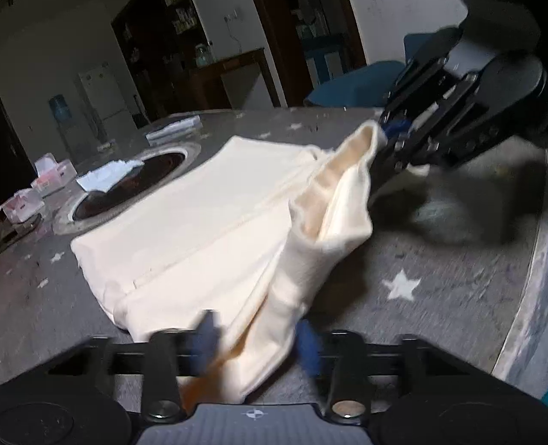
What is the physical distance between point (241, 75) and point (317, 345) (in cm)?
303.7

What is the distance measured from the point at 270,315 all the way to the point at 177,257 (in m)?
0.135

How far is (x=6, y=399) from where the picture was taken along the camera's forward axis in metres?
0.042

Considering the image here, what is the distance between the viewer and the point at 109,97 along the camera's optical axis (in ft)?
12.429

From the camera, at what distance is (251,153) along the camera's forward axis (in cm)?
40.9

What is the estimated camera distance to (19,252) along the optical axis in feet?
1.436

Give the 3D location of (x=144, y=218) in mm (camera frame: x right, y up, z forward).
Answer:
(-148, 6, 345)

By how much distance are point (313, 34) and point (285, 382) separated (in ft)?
12.665

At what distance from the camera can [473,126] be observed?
0.128 m

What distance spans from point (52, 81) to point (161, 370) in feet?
16.559

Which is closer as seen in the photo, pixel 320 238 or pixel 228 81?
pixel 320 238

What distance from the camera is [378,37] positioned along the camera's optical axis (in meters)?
1.678

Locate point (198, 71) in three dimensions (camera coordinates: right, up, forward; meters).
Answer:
(-0.530, 1.100, 2.075)

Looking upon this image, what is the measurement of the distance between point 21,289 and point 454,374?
0.456m

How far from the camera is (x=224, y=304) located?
0.581 feet

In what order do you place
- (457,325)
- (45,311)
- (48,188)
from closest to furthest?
1. (457,325)
2. (45,311)
3. (48,188)

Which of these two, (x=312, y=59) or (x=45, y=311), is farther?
(x=312, y=59)

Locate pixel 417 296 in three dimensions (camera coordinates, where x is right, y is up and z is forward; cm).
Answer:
(8.2, -4.1, 16.5)

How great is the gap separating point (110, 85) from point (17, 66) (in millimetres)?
1549

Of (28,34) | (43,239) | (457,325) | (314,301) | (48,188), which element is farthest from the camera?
(28,34)

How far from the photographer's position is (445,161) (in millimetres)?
150

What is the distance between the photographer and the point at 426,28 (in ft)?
4.670

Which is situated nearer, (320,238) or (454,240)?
(320,238)
